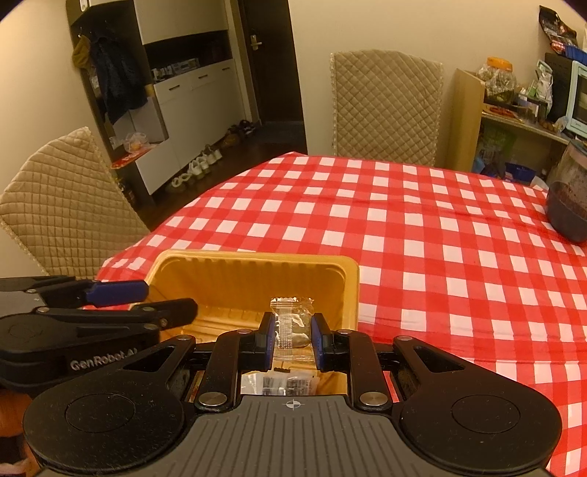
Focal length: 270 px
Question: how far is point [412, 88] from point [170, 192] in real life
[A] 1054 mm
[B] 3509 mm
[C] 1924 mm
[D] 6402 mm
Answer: C

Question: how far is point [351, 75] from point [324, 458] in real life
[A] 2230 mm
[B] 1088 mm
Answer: B

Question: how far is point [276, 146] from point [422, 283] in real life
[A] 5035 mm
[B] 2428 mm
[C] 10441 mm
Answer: B

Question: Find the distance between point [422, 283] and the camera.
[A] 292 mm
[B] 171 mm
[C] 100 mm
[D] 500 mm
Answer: A

